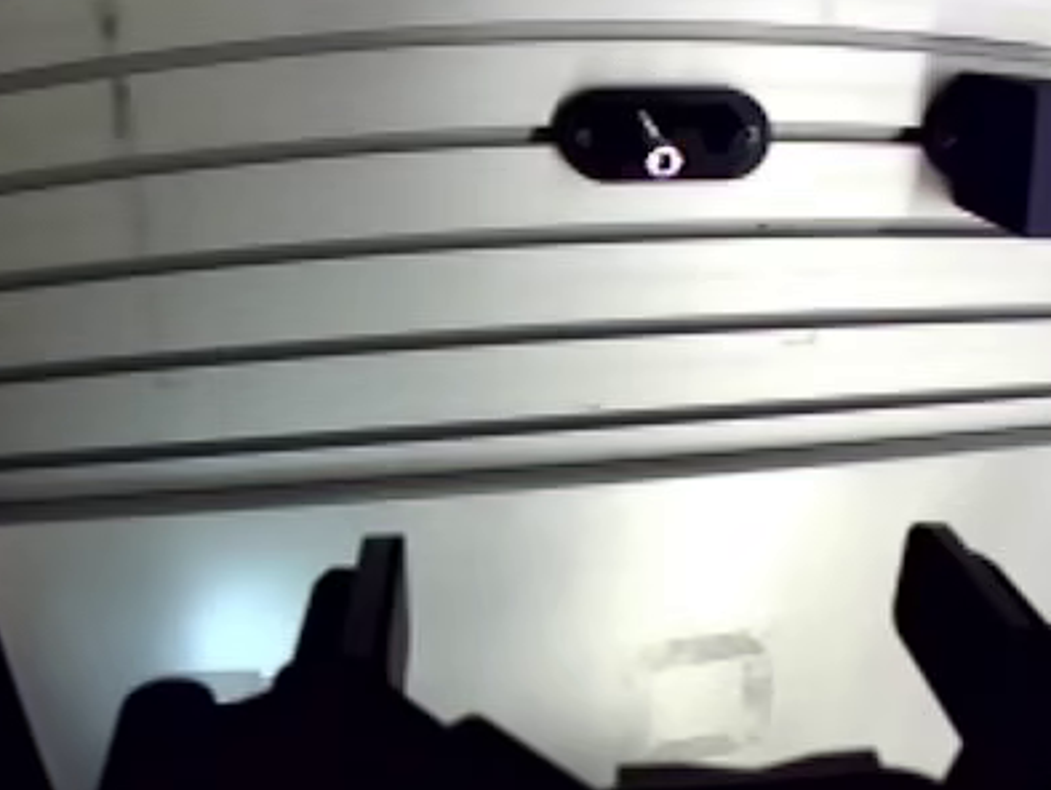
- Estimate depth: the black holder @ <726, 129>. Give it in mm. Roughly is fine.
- 461 mm
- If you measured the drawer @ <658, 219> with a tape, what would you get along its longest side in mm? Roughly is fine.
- can't see any drawer
